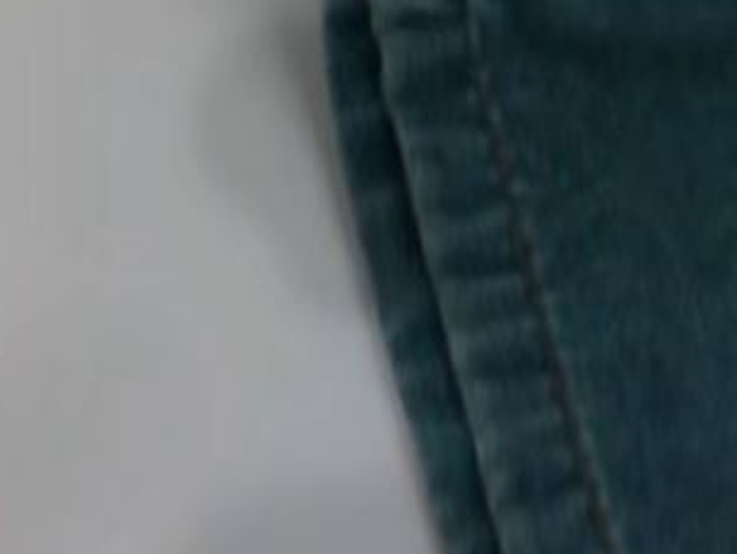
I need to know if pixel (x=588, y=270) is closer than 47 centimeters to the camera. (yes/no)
Yes
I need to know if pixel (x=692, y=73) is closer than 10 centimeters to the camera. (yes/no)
No
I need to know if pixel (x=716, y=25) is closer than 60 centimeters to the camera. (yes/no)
Yes
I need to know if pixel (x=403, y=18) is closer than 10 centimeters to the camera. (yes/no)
No
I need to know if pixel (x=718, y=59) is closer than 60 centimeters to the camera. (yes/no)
Yes
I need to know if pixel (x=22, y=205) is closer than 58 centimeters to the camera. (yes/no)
Yes
